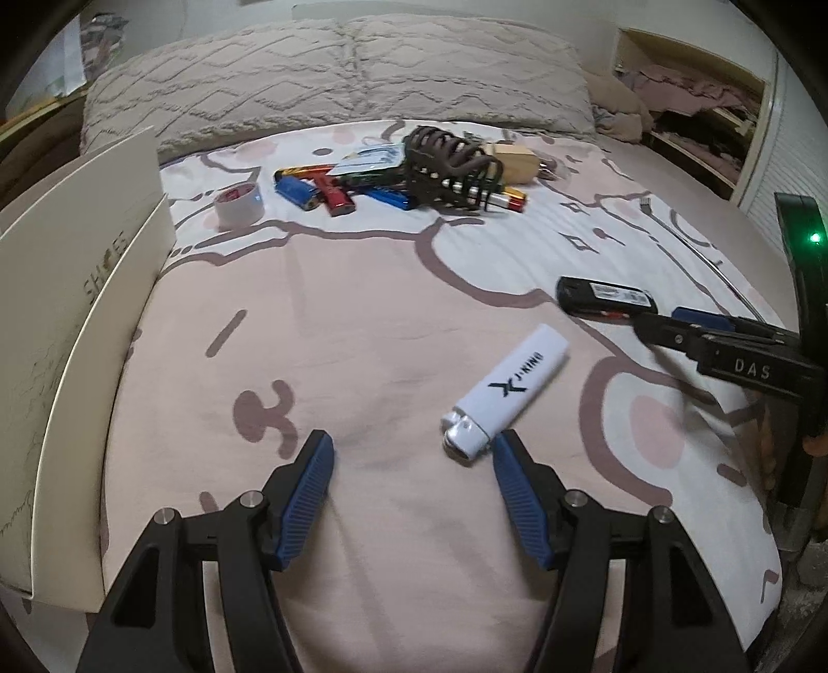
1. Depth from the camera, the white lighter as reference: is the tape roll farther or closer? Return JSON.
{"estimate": "farther"}
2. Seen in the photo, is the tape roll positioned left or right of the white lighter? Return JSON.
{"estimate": "left"}
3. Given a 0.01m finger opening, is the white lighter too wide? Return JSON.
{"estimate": true}
